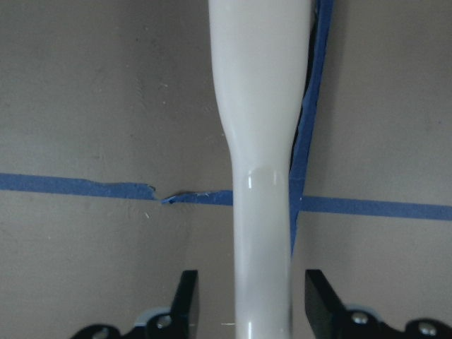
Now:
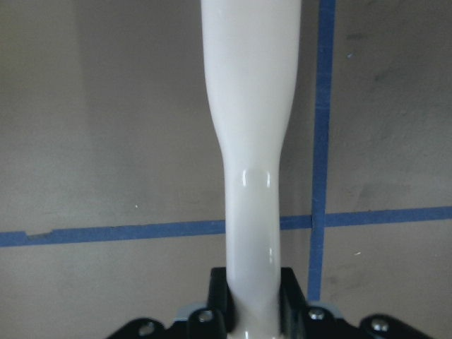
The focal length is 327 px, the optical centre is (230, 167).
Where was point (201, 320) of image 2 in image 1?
on the gripper
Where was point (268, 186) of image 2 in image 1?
moved
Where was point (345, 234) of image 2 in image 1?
out of view
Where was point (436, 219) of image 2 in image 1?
[42, 191]
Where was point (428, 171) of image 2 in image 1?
[16, 126]
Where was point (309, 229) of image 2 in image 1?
out of view
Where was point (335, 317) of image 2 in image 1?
on the gripper
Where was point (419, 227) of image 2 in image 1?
[20, 199]
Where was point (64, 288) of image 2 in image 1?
out of view
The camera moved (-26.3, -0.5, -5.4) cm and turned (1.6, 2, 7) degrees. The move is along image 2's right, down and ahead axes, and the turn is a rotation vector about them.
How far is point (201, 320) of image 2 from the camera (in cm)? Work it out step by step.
In image 1: it moves with the camera, so can't triangulate
Estimated depth ≈ 11.0 cm
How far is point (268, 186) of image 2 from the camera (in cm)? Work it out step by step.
In image 1: it moved, so can't triangulate
Estimated depth ≈ 12.2 cm
